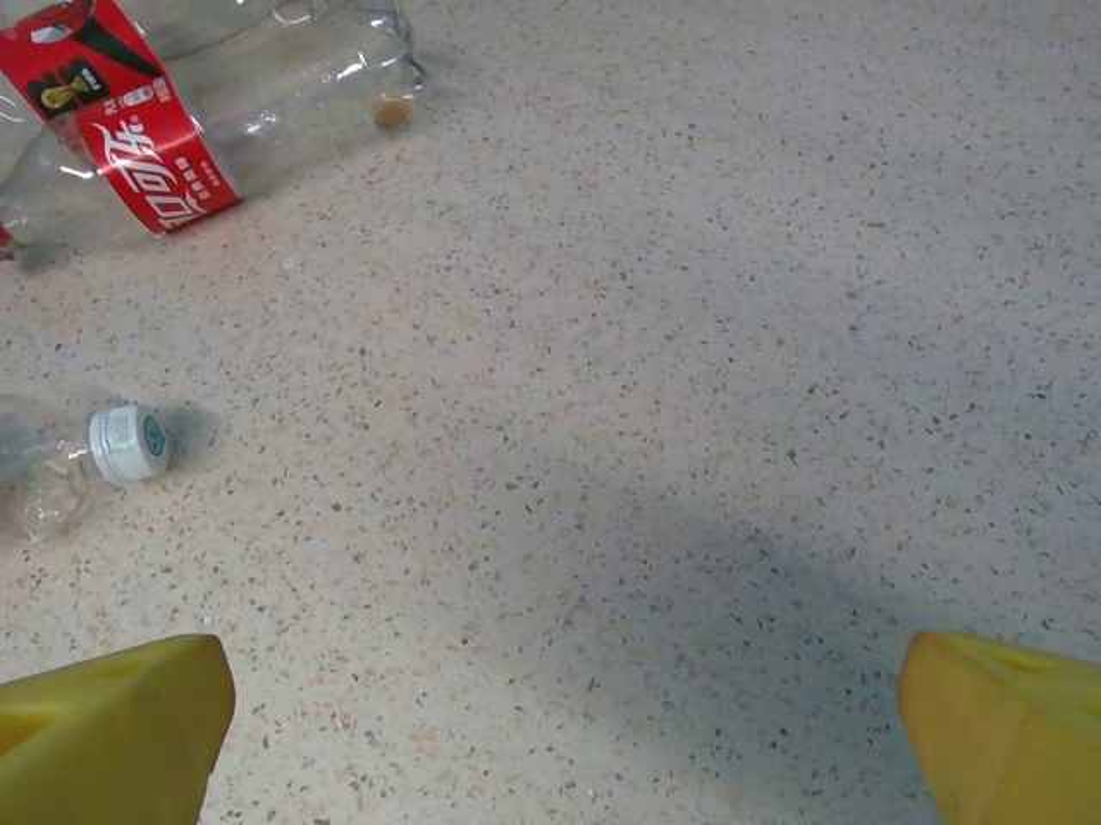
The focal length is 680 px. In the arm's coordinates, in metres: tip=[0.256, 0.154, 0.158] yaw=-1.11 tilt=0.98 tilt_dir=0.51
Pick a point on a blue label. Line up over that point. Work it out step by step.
Blue label: at (155, 437)
Spot straight below the gripper: (600, 747)
Offset right in the image ≈ -0.177 m
Offset up in the image ≈ 0.114 m
Image right, in the arm's axes = (cos(yaw), sin(yaw)) = (cos(-1.11), sin(-1.11)) = (0.445, -0.896)
Image up, in the arm's axes = (-sin(yaw), cos(yaw)) = (0.896, 0.445)
Move = offset right × image right + offset up × image up = -0.177 × (0.445, -0.896) + 0.114 × (0.896, 0.445) = (0.023, 0.209) m
Goal = tip + move = (0.256, 0.154) + (0.023, 0.209) = (0.279, 0.363) m
Distance to move = √(0.023² + 0.209²) = 0.210 m
Lined up already (within 0.02 m)? 0.210 ≥ 0.02, so no
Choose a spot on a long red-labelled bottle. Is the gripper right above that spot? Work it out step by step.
Long red-labelled bottle: at (272, 102)
Spot straight below the gripper: (600, 747)
Offset right in the image ≈ -0.174 m
Offset up in the image ≈ 0.337 m
Image right, in the arm's axes = (cos(yaw), sin(yaw)) = (cos(-1.11), sin(-1.11)) = (0.445, -0.896)
Image up, in the arm's axes = (-sin(yaw), cos(yaw)) = (0.896, 0.445)
Move = offset right × image right + offset up × image up = -0.174 × (0.445, -0.896) + 0.337 × (0.896, 0.445) = (0.225, 0.306) m
Goal = tip + move = (0.256, 0.154) + (0.225, 0.306) = (0.481, 0.460) m
Distance to move = √(0.225² + 0.306²) = 0.380 m
Lined up (within 0.02 m)? 0.380 ≥ 0.02, so no
